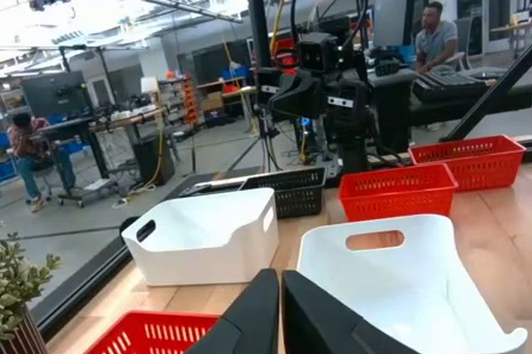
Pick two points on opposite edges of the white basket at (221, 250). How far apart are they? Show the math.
Physical size: about 20.4 cm
Edge pixels: (129, 250), (276, 232)
Apparent size = sqrt((276 - 129)^2 + (250 - 232)^2) = 148 px
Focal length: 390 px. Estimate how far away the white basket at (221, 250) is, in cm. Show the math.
Distance = focal length * physical size / apparent size = 390 * 20.4 / 148 = 53.8 cm
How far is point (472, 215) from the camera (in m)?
0.529
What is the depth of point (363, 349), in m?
0.062
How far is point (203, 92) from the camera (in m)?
4.493
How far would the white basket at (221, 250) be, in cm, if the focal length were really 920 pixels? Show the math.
Distance = focal length * physical size / apparent size = 920 * 20.4 / 148 = 126.8 cm
